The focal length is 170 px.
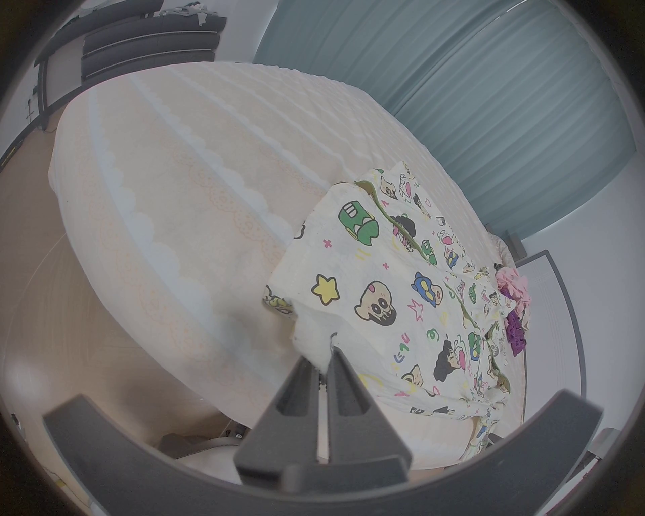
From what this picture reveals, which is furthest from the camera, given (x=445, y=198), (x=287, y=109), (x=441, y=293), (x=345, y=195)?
(x=445, y=198)

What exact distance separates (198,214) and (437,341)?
0.261 metres

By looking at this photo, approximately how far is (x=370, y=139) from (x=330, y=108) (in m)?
0.121

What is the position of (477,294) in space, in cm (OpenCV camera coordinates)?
(35.6, 8.5, 31.1)

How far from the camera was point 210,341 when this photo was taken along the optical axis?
0.080 metres

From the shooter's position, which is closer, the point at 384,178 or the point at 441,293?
the point at 441,293

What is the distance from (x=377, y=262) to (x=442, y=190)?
25.00 inches

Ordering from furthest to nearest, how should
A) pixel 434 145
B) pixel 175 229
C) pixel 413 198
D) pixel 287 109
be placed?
pixel 434 145
pixel 413 198
pixel 287 109
pixel 175 229

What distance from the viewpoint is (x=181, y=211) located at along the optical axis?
96 mm

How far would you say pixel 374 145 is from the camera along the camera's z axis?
0.349 meters

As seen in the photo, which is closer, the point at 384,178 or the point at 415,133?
the point at 384,178

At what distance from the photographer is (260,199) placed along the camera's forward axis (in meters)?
0.133

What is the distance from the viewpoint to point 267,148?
0.539ft

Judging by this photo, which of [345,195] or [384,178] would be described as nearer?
[345,195]

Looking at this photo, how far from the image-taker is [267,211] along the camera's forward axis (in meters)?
0.132

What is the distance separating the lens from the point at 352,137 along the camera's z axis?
0.302 m

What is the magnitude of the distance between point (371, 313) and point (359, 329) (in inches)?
0.82

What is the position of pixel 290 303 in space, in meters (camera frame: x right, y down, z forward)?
(-0.019, 0.029, 0.106)

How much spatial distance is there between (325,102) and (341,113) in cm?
4.8

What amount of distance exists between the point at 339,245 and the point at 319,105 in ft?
1.226

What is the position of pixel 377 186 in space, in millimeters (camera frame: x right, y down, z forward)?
(79, -101, 232)

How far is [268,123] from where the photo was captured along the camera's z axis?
189 mm

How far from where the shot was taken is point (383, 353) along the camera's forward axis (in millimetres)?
119
